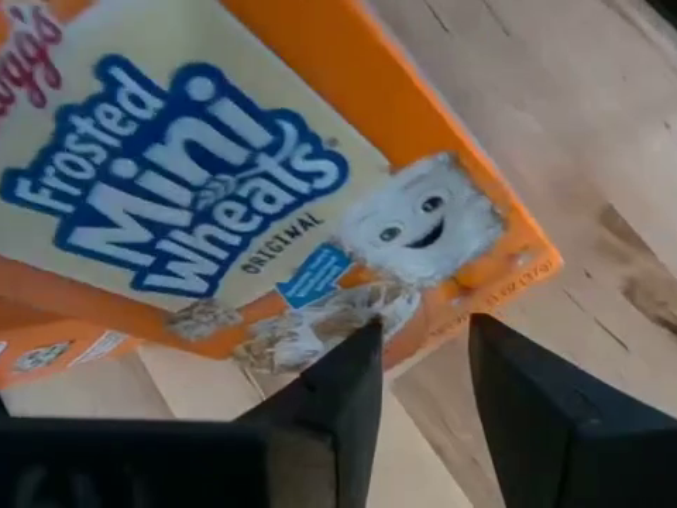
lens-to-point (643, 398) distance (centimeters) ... 12
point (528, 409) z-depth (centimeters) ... 7
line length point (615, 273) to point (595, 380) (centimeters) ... 6
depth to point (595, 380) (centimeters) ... 7
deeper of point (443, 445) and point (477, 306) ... point (443, 445)
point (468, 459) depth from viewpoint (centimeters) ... 14
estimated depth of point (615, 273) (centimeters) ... 12
